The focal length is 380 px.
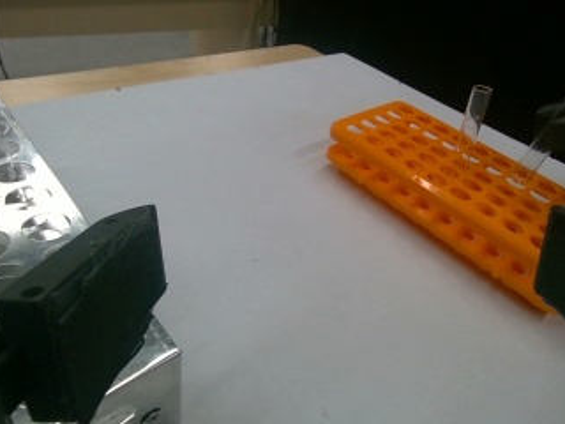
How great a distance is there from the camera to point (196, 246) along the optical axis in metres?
0.281

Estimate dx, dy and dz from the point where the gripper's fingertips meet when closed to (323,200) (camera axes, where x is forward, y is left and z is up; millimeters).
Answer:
(232, -21, 18)

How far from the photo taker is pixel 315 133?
43.4 centimetres

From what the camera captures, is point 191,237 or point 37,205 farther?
point 191,237

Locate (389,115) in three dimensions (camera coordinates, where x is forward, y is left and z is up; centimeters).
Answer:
(38.8, -11.1, 9.9)

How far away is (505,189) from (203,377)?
0.924ft

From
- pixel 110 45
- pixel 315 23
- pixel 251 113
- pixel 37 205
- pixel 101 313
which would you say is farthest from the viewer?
pixel 110 45

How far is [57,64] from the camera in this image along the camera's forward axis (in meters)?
2.033

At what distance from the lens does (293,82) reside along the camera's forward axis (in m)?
0.532

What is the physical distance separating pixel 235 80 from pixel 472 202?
1.131 ft

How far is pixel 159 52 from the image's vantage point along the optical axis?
7.459 feet

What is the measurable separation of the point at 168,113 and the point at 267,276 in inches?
9.32

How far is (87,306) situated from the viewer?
0.066m

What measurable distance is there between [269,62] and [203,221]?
416 mm

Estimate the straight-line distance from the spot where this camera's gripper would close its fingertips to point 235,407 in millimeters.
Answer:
136

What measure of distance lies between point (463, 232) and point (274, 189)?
0.540 feet

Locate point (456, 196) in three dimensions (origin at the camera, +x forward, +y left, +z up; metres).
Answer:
(0.307, -0.144, 0.012)

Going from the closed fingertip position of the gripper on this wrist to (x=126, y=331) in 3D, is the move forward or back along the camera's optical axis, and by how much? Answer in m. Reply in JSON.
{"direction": "back", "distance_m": 0.034}

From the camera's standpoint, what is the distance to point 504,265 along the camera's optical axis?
0.915 ft

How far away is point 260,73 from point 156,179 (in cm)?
27.6

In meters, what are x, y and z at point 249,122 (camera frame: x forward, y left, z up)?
(0.430, 0.035, 0.099)

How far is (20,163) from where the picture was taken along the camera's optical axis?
0.210 m

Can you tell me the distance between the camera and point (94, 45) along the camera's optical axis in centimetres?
211.1

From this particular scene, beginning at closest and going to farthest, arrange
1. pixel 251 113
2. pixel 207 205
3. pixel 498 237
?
1. pixel 498 237
2. pixel 207 205
3. pixel 251 113

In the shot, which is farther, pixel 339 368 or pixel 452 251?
pixel 452 251

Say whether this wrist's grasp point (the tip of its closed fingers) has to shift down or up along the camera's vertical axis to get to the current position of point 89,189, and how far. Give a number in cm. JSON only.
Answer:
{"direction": "up", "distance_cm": 2.5}

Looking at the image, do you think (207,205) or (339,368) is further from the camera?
(207,205)
